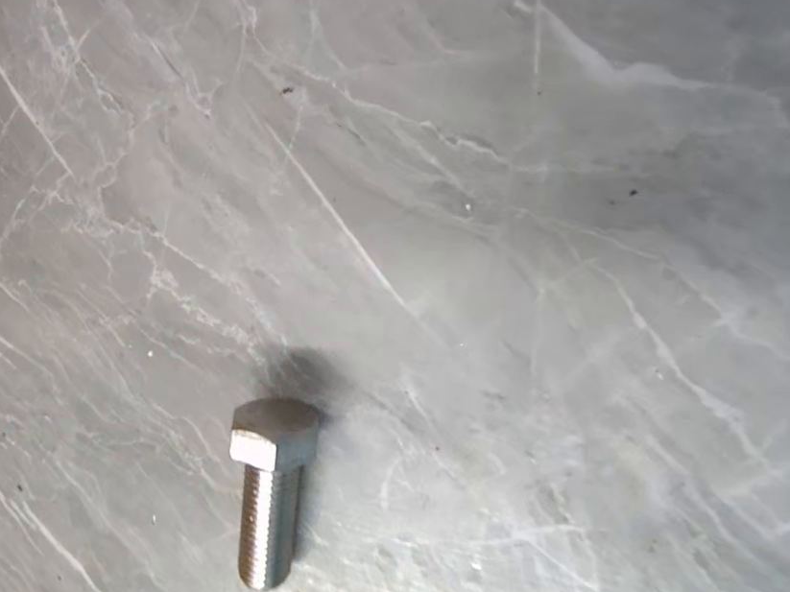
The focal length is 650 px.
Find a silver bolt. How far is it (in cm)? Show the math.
Pixel: (275, 425)
Endpoints: (253, 587), (278, 398)
Apparent size = sqrt((278 - 253)^2 + (587 - 398)^2) = 191 px
Physical size ≈ 5.3 cm
Distance from the camera = focal length * physical size / apparent size = 650 * 5.3 / 191 = 18.0 cm
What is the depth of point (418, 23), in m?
0.17
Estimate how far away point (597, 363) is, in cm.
16.5
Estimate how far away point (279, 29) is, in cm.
19.0
